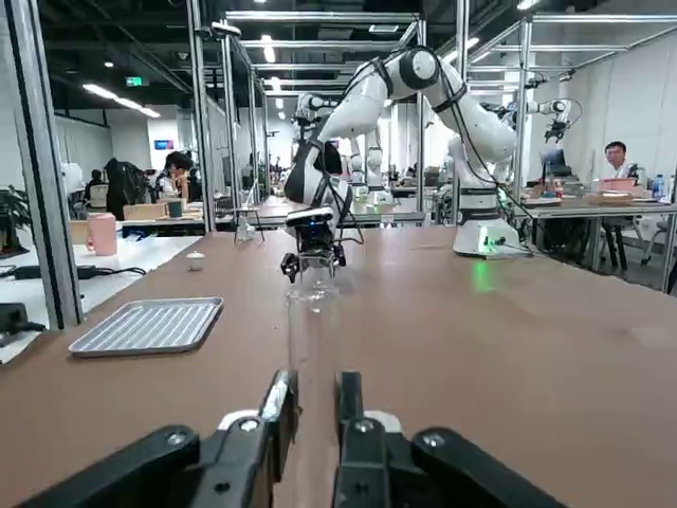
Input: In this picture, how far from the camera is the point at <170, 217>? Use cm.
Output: About 262.3 centimeters
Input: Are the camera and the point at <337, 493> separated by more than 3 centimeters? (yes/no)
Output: Yes
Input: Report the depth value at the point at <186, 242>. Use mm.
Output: About 1693 millimeters
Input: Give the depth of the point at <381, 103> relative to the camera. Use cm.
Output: About 98.7 centimeters
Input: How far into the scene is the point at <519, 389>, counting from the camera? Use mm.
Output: About 499 millimeters
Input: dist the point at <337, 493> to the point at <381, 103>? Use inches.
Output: About 39.7 inches
